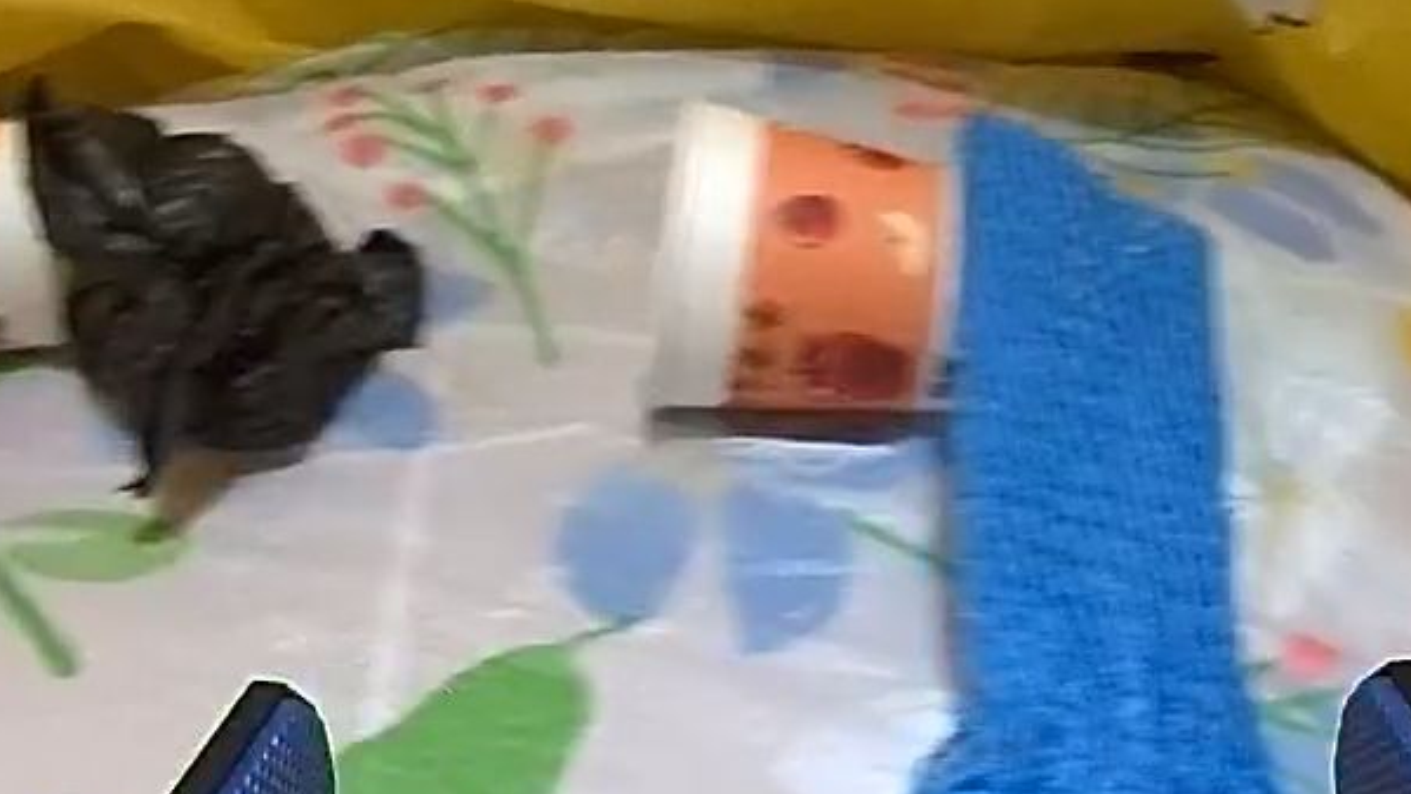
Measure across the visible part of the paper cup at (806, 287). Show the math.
Physical span ≈ 6.2 cm
Edge pixels: (795, 413), (820, 134)
Span in the image = √((820 - 795)² + (413 - 134)²) = 280 px
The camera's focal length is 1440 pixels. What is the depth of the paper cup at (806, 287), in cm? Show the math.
Depth = focal length · physical span / span in the image = 1440 · 6.2 / 280 = 31.9 cm
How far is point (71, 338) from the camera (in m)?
0.299
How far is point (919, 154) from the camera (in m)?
0.412
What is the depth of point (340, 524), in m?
0.294
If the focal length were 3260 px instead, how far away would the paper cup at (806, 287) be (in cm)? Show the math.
Depth = focal length · physical span / span in the image = 3260 · 6.2 / 280 = 72.2 cm
